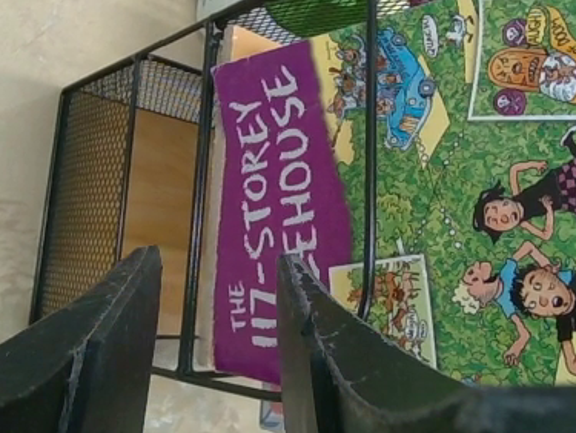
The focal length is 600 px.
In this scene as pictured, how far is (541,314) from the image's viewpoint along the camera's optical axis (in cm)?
16.0

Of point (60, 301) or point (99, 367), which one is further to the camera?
point (60, 301)

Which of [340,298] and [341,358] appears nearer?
[341,358]

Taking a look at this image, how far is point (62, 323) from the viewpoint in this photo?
0.312 feet

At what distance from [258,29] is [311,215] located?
0.102 m

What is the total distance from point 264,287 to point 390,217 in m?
0.063

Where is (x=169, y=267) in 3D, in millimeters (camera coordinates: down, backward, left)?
(35, -415, 82)

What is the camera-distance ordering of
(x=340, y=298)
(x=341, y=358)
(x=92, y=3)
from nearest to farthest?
(x=341, y=358) → (x=340, y=298) → (x=92, y=3)

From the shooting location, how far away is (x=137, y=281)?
0.119 metres

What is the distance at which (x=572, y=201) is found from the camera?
0.157 m

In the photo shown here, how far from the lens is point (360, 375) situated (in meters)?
0.077

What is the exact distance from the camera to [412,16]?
0.633 ft

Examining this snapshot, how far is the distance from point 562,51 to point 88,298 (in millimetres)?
137

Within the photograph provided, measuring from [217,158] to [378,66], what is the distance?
8.8 centimetres

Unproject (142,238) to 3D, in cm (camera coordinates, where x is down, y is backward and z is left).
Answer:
(1.5, -40.1, 9.9)

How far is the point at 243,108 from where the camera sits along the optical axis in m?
0.249

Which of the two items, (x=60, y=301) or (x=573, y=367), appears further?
(x=60, y=301)

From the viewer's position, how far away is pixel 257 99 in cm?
24.3

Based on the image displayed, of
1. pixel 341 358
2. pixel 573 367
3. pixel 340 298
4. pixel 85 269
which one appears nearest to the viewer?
pixel 341 358

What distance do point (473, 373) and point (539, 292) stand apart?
0.029 m

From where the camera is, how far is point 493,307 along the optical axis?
169mm

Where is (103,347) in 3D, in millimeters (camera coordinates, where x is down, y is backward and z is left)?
(19, -89, 27)
